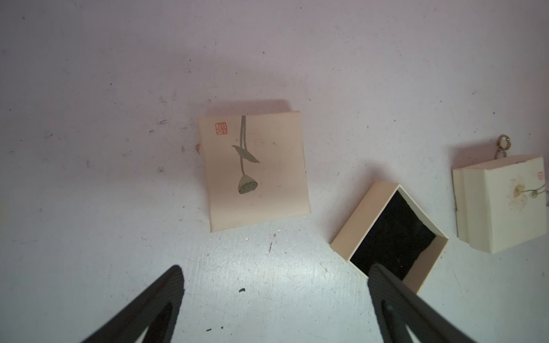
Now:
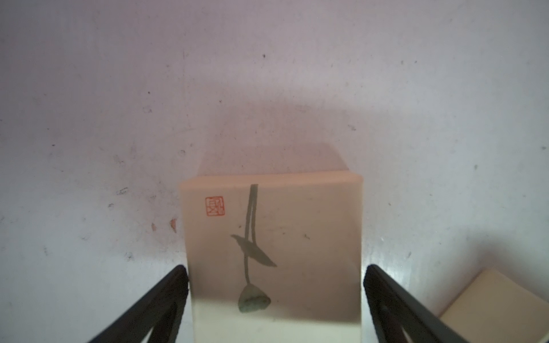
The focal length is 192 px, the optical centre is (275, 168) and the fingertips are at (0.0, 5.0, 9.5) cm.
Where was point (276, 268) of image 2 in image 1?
[259, 163]
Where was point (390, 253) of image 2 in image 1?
[329, 172]
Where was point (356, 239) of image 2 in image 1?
[300, 144]
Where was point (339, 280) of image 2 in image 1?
[295, 168]
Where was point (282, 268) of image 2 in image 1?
[262, 163]
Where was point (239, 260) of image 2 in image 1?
[237, 160]
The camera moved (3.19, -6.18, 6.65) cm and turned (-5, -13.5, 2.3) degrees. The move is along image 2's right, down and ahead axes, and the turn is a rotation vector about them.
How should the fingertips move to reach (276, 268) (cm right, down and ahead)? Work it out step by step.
Match in image 1: (259, 163)
Lens distortion: small
Without the rotation = (259, 163) rotated by (5, 13.5, -2.3) degrees = (304, 146)
Parallax in y = 146 - 268 = -122 px
Pixels from centre = 146 - 168 = -22 px
Depth = (focal length * move down - pixels from centre * move ahead) / parallax = (192 * (-6.18) - (-22) * 6.65) / (-122) = (-1186.56 - (-146.3)) / (-122) = -1040.26 / (-122) = 8.5 cm
Right of the camera ≈ 0.0 cm
Down from the camera ≈ 4.2 cm
Offset = (right, down, depth) - fingertips = (0.0, 4.2, 8.5) - (0.0, 5.0, 9.5) = (0.0, -0.8, -1.0) cm
Would closing now pinch that exact spot? maybe
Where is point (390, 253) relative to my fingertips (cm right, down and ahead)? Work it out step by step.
Match in image 1: (329, 172)
Lens distortion: small
Without the rotation = (329, 172) rotated by (5, 13.5, -2.3) degrees = (382, 151)
Parallax in y = 151 - 253 = -102 px
Pixels from centre = 151 - 168 = -17 px
Depth = (focal length * move down - pixels from centre * move ahead) / parallax = (192 * (-6.18) - (-17) * 6.65) / (-102) = (-1186.56 - (-113.05)) / (-102) = -1073.51 / (-102) = 10.5 cm
Right of the camera ≈ 6.3 cm
Down from the camera ≈ 4.4 cm
Offset = (right, down, depth) - fingertips = (6.3, 4.4, 10.5) - (0.0, 5.0, 9.5) = (6.3, -0.6, 1.0) cm
Would closing now pinch that exact spot? no
